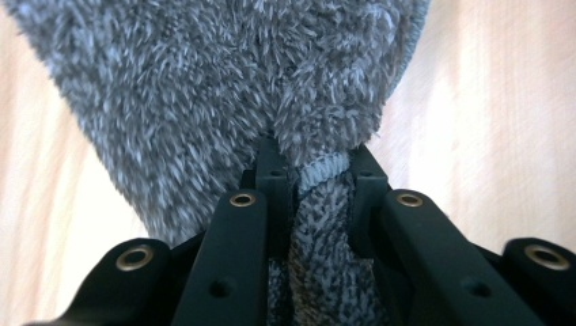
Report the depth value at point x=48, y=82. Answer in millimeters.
135 mm
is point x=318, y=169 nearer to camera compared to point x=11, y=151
yes
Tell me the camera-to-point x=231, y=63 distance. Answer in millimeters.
112 mm
